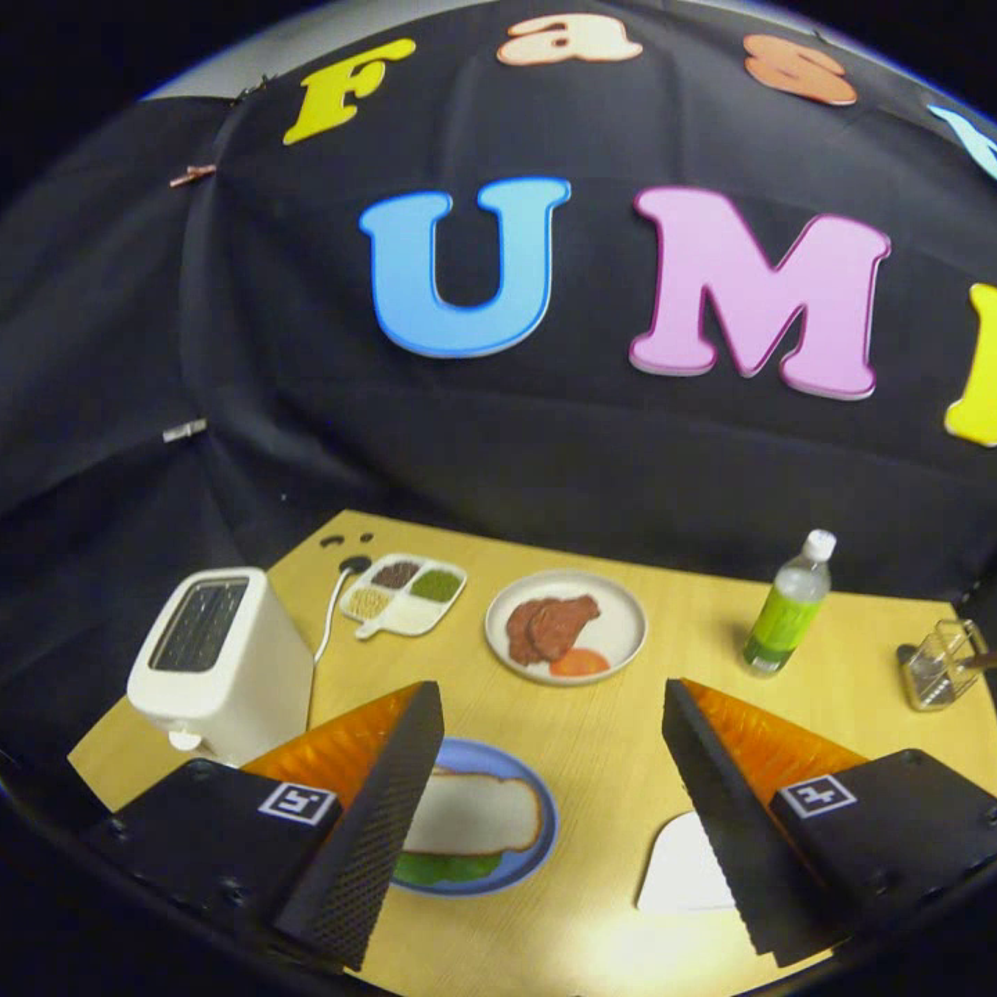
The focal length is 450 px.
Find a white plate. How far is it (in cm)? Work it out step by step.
Location: (615, 632)
Endpoints: (485, 627), (645, 627)
Size in pixels = 645 - 485 = 160 px
Real size ~ 20.7 cm
Depth = focal length * real size / size in pixels = 450 * 20.7 / 160 = 58.2 cm
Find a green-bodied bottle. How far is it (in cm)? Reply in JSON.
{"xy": [799, 586], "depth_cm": 41.2}
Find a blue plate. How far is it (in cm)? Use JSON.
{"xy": [467, 756], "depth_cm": 37.3}
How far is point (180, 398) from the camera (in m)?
0.70
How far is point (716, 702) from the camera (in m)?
0.12
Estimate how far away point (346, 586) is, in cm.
63.3
